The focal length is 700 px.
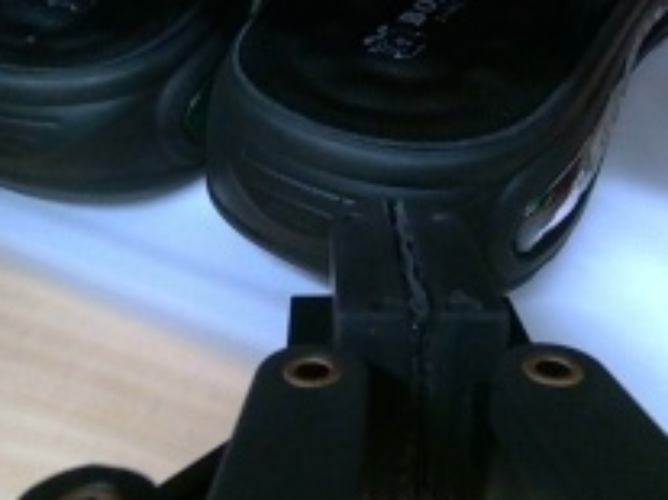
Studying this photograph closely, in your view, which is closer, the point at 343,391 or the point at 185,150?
the point at 343,391

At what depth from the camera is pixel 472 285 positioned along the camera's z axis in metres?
0.077

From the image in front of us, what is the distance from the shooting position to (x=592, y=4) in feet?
0.414

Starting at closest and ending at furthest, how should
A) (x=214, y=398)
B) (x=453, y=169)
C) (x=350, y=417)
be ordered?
(x=350, y=417), (x=453, y=169), (x=214, y=398)

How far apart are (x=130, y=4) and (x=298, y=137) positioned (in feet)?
0.213

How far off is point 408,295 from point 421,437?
15 mm

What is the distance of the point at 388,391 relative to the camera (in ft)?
0.250

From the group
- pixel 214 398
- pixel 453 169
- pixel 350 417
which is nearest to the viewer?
pixel 350 417

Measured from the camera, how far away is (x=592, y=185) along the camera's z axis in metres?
0.140

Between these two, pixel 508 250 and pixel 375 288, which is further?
pixel 508 250

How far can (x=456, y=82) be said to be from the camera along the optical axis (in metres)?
0.100

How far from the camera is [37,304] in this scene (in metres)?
0.147

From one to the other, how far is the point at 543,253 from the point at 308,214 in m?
0.048

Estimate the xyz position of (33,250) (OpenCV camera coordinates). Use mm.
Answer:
(-64, 0, 150)

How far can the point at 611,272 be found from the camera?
133mm

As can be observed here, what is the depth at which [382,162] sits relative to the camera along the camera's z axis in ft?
0.314

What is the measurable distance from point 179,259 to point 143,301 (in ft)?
0.037

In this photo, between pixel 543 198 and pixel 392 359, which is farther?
pixel 543 198

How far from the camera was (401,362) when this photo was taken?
0.075 metres

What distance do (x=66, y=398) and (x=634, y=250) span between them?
0.113 metres

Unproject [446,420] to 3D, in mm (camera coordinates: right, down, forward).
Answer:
(12, 18, 77)

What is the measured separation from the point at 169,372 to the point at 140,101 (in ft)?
0.175

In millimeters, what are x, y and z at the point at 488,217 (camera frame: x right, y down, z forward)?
(22, -5, 98)
